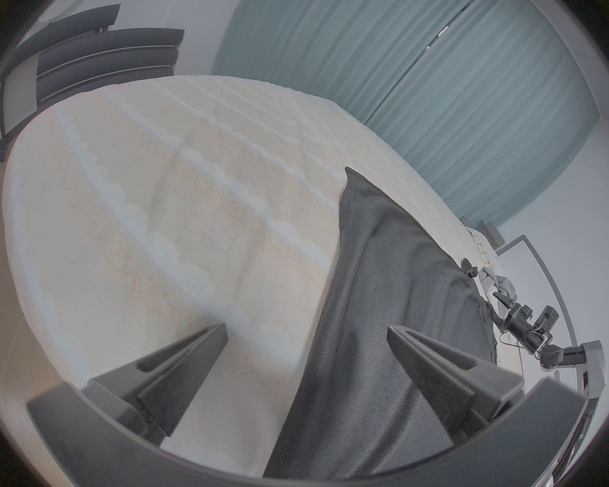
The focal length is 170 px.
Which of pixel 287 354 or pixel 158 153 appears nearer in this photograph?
pixel 287 354

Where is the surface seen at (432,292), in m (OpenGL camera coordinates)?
(0.181, -0.069, -0.207)

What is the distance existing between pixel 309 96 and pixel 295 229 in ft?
2.715

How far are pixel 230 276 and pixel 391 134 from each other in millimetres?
1597

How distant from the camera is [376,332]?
127mm

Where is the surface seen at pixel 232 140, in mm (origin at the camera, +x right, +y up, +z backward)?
(-83, 119, -175)

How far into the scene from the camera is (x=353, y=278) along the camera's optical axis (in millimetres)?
143

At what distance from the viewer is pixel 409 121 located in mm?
1060

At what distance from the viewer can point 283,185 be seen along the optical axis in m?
0.171

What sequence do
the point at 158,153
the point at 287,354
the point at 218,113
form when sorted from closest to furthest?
the point at 287,354, the point at 158,153, the point at 218,113

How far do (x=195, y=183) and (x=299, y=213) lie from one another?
9.3 cm

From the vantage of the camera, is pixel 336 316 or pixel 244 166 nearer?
pixel 336 316

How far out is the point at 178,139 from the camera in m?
0.135

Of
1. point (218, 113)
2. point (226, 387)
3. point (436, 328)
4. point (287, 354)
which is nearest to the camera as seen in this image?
point (226, 387)

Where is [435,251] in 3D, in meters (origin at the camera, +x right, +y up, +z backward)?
(0.263, -0.016, -0.298)

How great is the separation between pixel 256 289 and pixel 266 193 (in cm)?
8.9

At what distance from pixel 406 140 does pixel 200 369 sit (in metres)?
1.671

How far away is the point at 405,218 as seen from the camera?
289mm

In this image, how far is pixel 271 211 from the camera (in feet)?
0.472

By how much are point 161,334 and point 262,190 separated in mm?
131

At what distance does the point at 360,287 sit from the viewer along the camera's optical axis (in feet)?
0.471

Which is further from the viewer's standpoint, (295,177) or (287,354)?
(295,177)

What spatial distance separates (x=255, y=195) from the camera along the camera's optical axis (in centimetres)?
14.4
